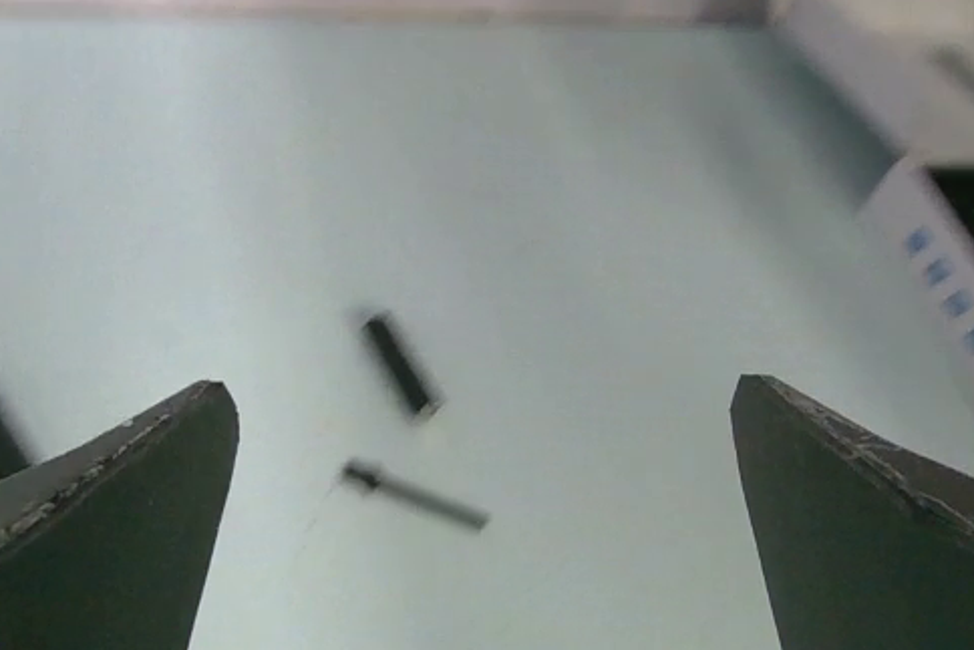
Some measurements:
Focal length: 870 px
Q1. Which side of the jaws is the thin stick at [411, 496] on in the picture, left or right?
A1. left

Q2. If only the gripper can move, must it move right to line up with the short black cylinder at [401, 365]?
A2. no

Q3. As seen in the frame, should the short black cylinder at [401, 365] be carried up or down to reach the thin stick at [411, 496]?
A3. down

